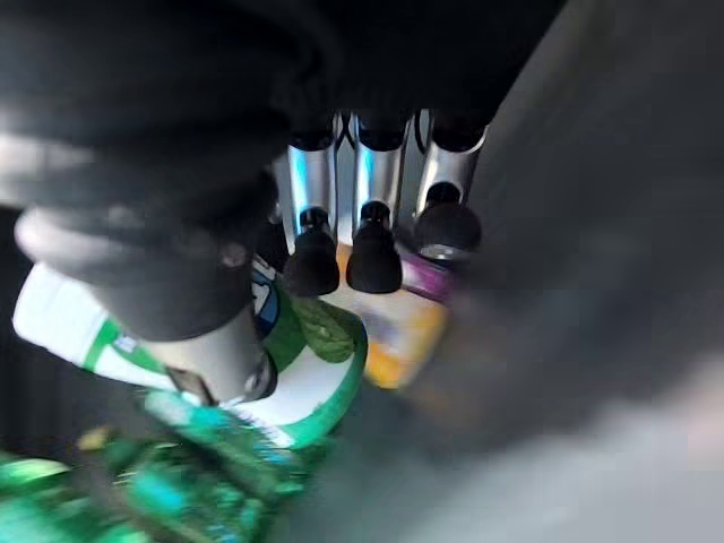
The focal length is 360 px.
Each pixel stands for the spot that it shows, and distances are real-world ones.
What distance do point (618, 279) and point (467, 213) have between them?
0.06 metres

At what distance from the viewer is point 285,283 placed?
12.9 cm

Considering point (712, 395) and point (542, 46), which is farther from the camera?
point (542, 46)

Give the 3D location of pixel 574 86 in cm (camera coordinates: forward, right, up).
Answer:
(16.3, 10.5, 9.3)

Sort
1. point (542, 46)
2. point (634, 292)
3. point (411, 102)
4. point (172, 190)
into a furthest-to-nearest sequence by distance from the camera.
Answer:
point (542, 46) > point (634, 292) > point (411, 102) > point (172, 190)

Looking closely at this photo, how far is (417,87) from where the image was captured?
7.3 centimetres

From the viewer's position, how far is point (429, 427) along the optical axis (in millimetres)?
200

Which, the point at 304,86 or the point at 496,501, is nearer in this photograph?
the point at 304,86

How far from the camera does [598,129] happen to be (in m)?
0.14

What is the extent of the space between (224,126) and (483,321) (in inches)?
6.36

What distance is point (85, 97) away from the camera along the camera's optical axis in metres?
0.04

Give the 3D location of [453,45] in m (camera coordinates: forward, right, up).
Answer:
(0.065, 0.020, 0.044)

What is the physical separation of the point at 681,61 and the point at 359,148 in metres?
0.11

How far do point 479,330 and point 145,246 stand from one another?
163 mm

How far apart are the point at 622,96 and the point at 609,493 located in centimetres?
14.1

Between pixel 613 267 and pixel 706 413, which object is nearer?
pixel 706 413

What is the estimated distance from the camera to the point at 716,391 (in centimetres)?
8.7

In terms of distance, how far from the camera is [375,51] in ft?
0.21

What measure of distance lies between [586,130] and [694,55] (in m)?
0.04

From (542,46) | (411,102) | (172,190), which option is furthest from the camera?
(542,46)

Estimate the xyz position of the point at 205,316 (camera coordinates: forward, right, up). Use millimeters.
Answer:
(76, -30, -6)

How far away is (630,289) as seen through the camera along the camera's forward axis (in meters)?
0.12

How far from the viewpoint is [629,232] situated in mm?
121
